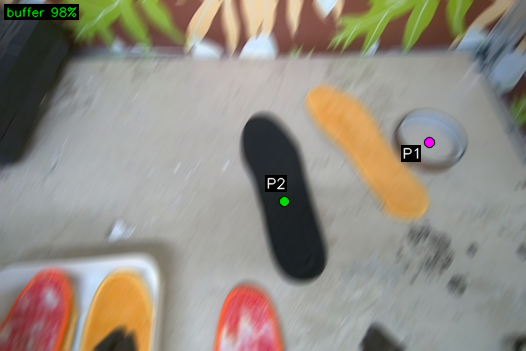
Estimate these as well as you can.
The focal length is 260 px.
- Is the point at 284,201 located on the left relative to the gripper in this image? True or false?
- false
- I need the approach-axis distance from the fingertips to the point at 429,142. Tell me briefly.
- Roughly 300 millimeters.
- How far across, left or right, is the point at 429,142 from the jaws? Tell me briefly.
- 263 millimeters to the right, approximately.
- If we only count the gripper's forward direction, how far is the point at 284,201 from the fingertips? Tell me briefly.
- 232 millimeters in the pointing direction.
